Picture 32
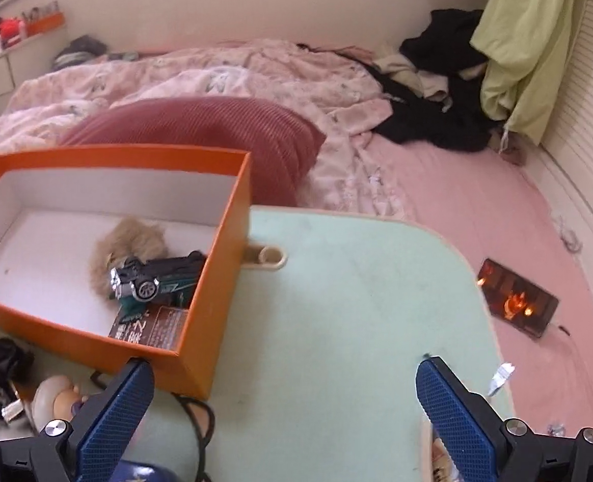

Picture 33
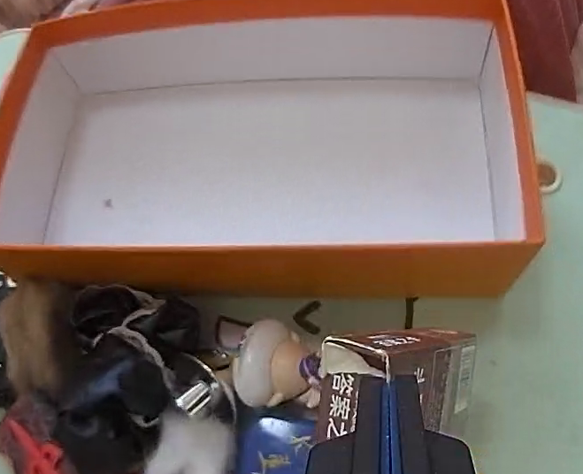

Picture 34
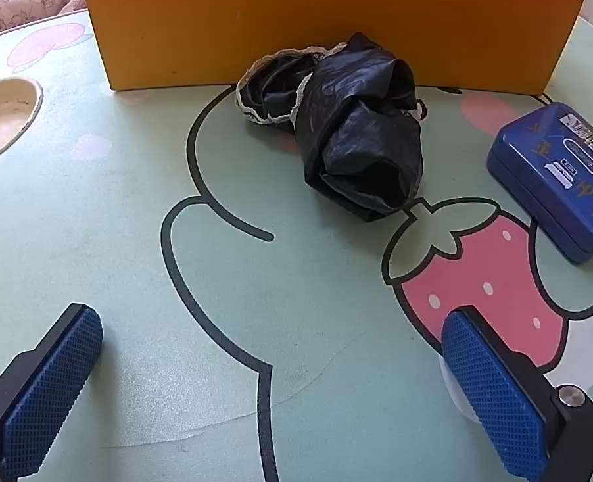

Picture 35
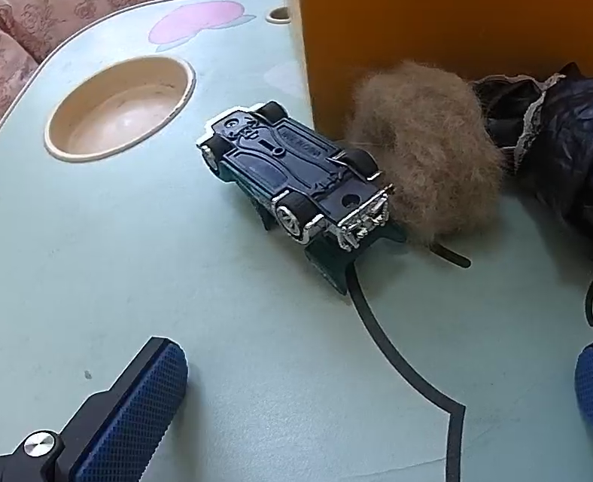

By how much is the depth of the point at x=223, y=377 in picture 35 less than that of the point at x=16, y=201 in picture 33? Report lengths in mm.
133
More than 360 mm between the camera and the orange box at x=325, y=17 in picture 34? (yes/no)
No
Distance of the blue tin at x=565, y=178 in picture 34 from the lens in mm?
131
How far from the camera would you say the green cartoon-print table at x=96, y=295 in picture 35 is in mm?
139
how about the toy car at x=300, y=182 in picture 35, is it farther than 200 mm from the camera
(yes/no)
No
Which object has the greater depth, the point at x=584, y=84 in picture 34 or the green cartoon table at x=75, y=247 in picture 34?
point at x=584, y=84 in picture 34
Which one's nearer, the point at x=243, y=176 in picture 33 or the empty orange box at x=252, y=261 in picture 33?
empty orange box at x=252, y=261 in picture 33
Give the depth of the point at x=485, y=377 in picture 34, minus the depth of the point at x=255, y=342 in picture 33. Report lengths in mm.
-120
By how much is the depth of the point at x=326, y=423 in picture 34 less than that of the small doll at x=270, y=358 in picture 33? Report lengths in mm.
102
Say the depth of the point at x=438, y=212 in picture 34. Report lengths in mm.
145
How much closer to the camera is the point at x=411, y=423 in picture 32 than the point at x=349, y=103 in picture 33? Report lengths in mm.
134
